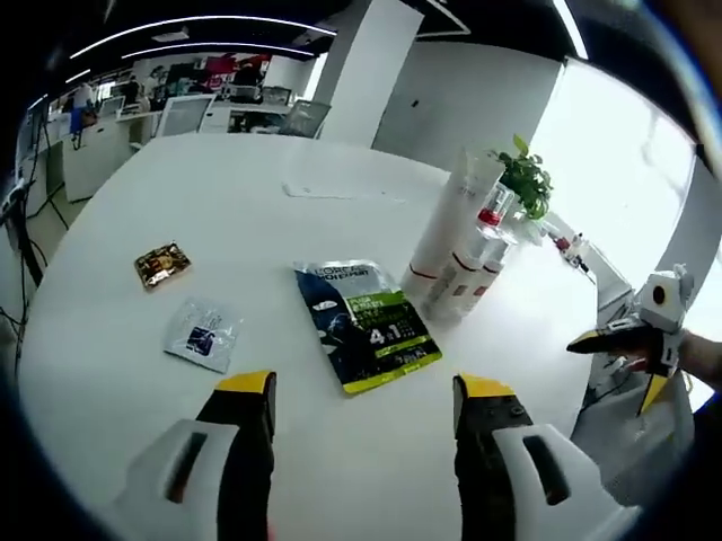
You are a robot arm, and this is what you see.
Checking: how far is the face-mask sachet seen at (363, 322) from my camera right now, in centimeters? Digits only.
23.1
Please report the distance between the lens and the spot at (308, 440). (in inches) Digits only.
5.3
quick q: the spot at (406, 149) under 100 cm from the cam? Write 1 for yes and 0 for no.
0
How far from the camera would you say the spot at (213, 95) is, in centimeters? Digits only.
104.1
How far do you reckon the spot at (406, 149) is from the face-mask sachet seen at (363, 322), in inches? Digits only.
132.6
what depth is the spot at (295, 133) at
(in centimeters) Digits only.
180.0
